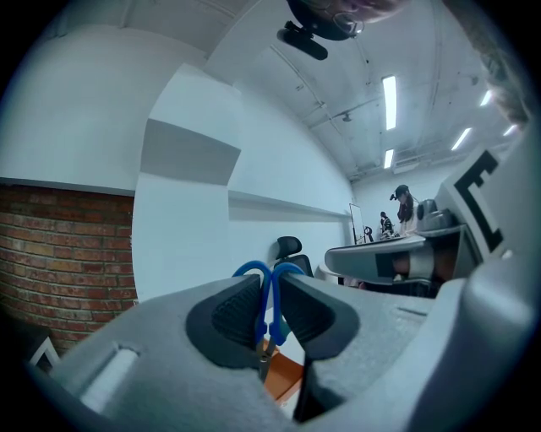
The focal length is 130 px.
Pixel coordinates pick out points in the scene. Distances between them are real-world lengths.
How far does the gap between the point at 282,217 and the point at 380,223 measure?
14.627ft

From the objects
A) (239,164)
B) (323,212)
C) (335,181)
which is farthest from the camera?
(335,181)

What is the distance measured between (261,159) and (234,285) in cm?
95.6

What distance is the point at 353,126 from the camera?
2163 millimetres

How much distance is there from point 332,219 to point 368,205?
9.547 ft

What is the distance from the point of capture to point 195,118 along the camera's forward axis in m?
0.397

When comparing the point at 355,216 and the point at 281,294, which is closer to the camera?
the point at 281,294

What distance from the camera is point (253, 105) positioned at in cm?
99.5

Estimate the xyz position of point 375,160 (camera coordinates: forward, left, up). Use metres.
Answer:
(3.341, -3.572, 1.778)

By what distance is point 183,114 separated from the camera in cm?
35.8

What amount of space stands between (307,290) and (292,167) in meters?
1.284

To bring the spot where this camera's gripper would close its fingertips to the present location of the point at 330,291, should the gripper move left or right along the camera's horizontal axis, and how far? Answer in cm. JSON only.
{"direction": "right", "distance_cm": 3.0}

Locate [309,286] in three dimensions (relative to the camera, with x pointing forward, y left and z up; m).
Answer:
(0.077, -0.027, -0.050)

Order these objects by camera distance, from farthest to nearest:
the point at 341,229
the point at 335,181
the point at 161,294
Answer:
the point at 341,229, the point at 335,181, the point at 161,294

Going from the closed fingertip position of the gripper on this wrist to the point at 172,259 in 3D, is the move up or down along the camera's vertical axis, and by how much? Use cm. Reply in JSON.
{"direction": "down", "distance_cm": 12.5}

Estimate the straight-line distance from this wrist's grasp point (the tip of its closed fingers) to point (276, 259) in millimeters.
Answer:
946

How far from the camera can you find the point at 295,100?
1.508m

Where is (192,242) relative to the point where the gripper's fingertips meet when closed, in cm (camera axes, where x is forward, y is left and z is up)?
(36.3, 32.8, -6.9)

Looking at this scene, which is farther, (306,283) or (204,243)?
(204,243)

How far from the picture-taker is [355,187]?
4325 mm

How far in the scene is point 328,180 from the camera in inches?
83.41

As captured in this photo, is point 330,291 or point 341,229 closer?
point 330,291

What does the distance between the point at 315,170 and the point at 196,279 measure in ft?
6.110

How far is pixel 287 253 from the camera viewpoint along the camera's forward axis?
1089 mm

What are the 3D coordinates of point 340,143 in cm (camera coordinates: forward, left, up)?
(246.3, -162.0, 161.8)

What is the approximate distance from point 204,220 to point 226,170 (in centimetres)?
26.2

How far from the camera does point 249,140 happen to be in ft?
2.818
